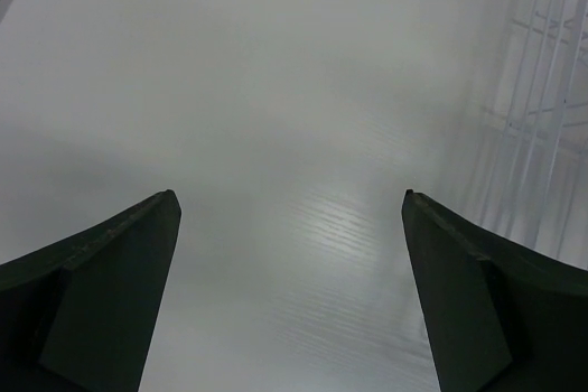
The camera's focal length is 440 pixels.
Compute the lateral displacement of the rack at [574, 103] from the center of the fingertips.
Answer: right: 10.3 inches
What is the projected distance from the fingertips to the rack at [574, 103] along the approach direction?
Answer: 8.5 inches
